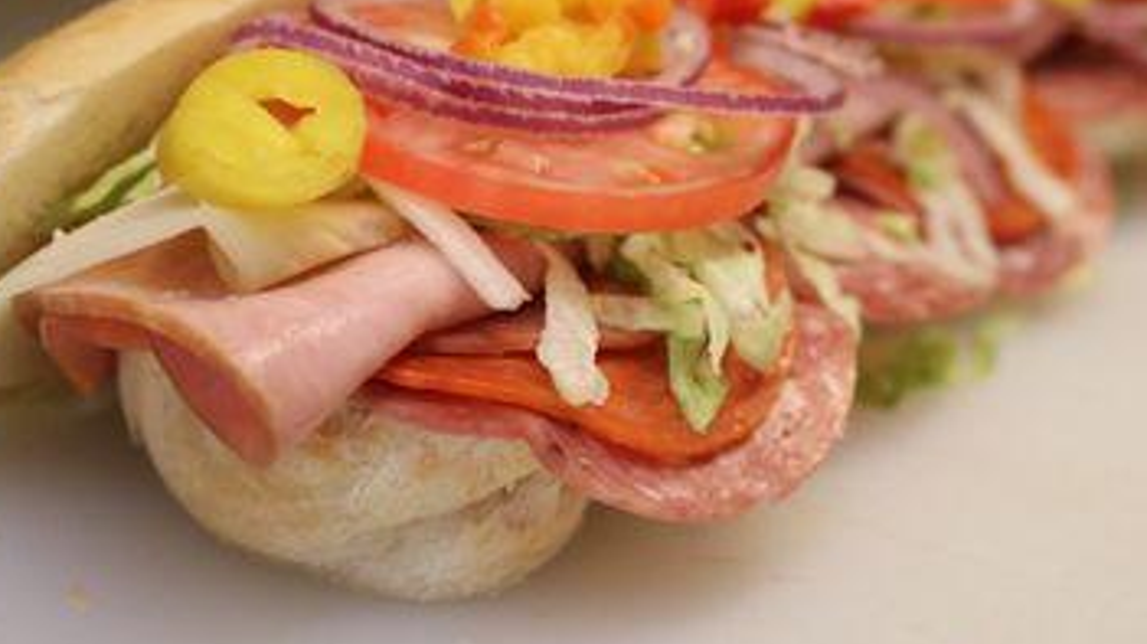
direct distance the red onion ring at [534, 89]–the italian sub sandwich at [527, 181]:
0.7 inches
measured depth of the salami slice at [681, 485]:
15.7 inches
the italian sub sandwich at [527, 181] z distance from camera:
15.6 inches
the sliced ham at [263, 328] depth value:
14.9 inches
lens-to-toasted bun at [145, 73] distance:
17.0 inches
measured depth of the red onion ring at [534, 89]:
16.2 inches
